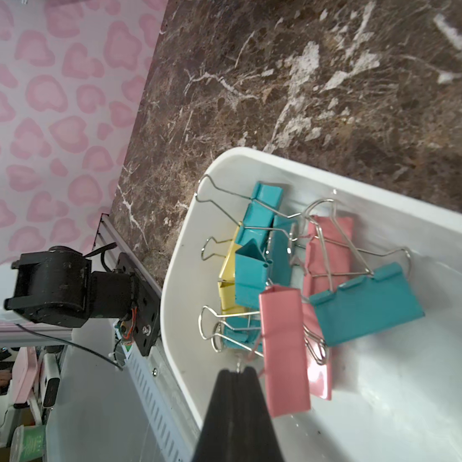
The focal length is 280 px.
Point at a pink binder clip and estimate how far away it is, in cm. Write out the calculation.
Position in the image: (286, 352)
Endpoints: (263, 352), (307, 348)
Span in pixels = √((307 - 263)² + (352 - 348)²) = 44 px
True span ≈ 2.1 cm
Distance from the camera = focal length · true span / span in pixels = 280 · 2.1 / 44 = 13.4 cm
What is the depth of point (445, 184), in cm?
15.6
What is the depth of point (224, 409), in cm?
7.4
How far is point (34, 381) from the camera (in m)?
0.77
